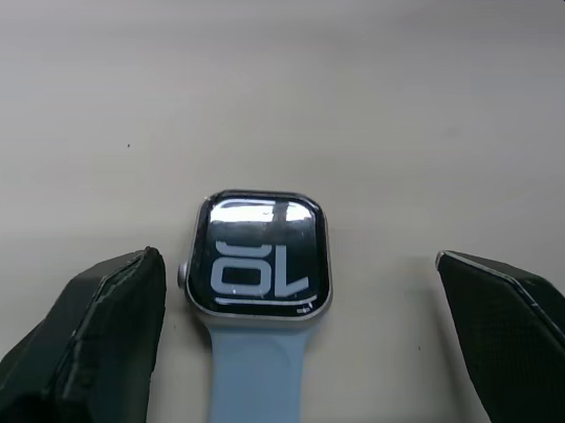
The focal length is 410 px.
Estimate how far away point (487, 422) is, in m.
0.092
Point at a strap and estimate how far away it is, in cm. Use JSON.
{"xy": [254, 418], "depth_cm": 8.6}
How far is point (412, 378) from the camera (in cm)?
9.7
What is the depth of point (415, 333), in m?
0.103
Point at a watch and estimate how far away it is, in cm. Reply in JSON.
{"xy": [254, 277], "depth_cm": 9.5}
